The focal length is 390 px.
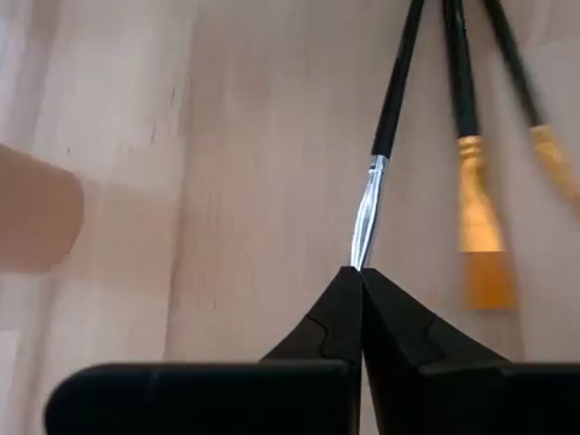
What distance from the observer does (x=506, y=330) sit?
11.9 centimetres

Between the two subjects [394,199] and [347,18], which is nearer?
[394,199]

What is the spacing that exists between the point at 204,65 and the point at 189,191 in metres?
0.067

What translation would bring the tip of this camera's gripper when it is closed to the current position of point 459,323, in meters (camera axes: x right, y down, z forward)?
(0.037, 0.015, 0.017)

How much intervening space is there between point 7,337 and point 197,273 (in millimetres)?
118

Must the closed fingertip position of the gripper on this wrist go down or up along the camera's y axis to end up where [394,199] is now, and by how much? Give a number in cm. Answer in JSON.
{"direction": "up", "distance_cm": 2.7}

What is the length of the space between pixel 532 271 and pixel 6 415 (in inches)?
9.52

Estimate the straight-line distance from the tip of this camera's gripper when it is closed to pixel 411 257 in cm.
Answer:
3.8

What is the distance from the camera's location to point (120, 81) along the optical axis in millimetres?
226

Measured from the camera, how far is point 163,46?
0.219 meters

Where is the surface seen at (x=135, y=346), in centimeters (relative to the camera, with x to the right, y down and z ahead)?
(-6.8, 5.7, 17.8)

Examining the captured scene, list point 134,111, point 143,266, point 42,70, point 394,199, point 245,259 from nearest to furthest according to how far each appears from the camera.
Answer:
point 394,199 → point 245,259 → point 143,266 → point 134,111 → point 42,70

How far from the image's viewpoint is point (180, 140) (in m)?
0.197

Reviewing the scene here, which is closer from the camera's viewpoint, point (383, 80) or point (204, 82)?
point (383, 80)

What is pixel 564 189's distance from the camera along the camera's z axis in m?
0.121

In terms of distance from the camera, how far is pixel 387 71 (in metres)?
0.159

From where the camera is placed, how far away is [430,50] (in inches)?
6.04

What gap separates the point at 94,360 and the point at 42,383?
3.3 cm

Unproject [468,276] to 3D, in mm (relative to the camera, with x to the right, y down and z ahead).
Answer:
(60, 20, 127)

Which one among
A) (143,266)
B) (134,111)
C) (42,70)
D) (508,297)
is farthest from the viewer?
(42,70)

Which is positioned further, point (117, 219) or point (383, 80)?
point (117, 219)

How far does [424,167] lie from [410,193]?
11 mm

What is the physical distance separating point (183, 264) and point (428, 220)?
0.107 meters

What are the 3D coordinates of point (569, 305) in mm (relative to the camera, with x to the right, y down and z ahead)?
(87, 27, 113)

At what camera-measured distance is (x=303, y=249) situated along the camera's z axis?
155 millimetres

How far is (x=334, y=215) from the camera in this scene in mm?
154

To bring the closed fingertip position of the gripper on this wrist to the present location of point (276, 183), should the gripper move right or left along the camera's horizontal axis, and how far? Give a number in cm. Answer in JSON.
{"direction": "left", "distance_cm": 2.5}
